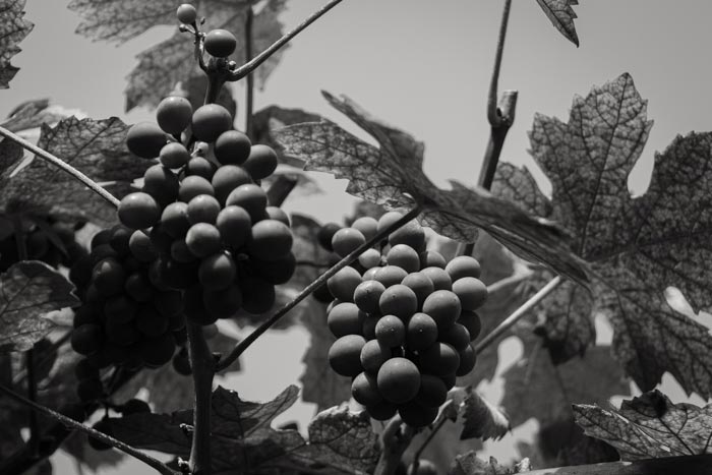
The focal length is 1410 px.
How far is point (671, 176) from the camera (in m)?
0.633
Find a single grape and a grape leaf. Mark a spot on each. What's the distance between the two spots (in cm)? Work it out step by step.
Single grape: pixel (270, 240), depth ~ 50.5 cm
Grape leaf: pixel (412, 187), depth ~ 57.8 cm
Difference in the image plane ~ 5.8 cm
Depth difference = 57.8 - 50.5 = 7.3 cm
Straight-line distance = sqrt(difference in the image plane**2 + depth difference**2) = sqrt(5.8**2 + 7.3**2) = 9.3 cm
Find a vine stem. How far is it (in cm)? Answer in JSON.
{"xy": [312, 288], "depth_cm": 55.7}
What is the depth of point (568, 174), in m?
0.670
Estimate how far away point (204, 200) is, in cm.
50.9
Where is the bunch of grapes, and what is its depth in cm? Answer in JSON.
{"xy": [209, 211], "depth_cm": 50.7}
